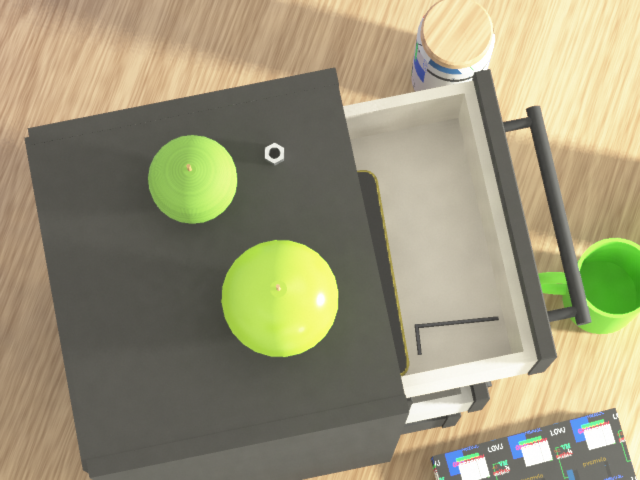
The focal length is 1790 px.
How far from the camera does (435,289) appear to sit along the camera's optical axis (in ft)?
4.327

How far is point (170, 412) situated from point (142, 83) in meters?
0.542

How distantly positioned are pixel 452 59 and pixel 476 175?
0.817ft

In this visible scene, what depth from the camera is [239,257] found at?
3.874 ft

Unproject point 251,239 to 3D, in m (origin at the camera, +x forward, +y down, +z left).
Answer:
(1.230, 0.000, 0.047)

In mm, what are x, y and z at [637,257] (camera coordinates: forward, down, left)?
(1569, 15, -278)

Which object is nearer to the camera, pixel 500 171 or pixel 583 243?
pixel 500 171

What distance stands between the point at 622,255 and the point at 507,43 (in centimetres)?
23.6

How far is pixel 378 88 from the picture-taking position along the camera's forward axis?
167.3 cm

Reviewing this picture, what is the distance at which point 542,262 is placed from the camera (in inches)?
64.52

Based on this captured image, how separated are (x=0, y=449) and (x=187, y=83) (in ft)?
1.242

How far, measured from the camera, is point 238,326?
3.820 feet

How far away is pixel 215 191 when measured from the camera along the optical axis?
1.188 meters

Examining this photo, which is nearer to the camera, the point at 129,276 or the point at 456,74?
the point at 129,276

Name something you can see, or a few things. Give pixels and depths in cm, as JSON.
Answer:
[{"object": "mug", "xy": [604, 284], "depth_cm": 163.0}, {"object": "jar", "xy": [451, 44], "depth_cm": 153.4}]

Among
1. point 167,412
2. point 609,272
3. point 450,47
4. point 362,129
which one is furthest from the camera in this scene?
point 609,272

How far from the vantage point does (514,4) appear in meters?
1.689

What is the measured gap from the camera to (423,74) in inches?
62.67
